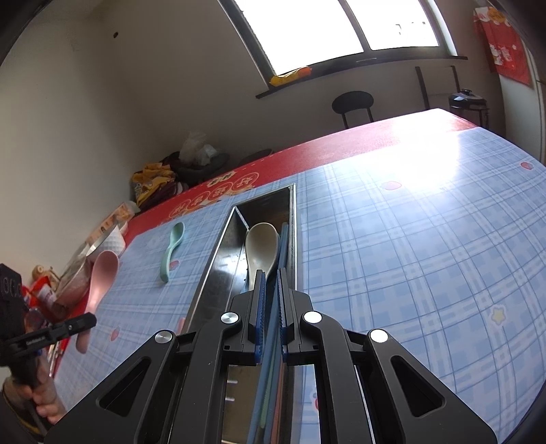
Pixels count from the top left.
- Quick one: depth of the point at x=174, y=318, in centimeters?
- Depth: 21.9 centimeters.
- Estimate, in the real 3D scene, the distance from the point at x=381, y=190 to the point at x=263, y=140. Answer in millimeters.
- I'd say 1115 millimeters.
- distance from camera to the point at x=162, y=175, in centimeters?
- It's about 100.7 centimeters away.
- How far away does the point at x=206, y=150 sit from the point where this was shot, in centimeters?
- Roughly 108.1 centimeters from the viewpoint.
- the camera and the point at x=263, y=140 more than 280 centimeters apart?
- No
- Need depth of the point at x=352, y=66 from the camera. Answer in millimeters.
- I'd estimate 880 millimeters.
